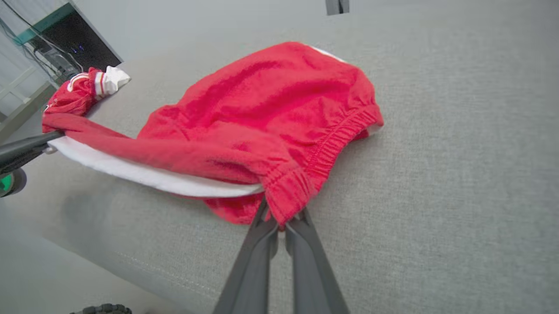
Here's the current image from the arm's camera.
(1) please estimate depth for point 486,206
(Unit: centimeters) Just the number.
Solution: 14.0
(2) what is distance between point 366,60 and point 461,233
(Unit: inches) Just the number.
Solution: 8.1
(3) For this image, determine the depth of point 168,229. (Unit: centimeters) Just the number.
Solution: 20.7
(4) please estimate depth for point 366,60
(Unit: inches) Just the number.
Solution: 10.0
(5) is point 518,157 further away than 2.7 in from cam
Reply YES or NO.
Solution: YES
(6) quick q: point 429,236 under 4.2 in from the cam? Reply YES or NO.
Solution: NO
